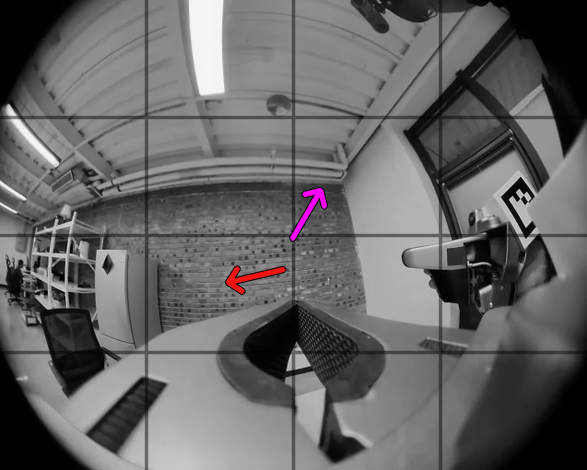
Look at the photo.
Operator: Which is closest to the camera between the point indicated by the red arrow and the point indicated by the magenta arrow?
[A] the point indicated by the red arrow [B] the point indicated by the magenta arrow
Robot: A
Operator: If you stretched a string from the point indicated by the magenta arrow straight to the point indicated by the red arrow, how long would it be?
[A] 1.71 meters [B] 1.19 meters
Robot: A
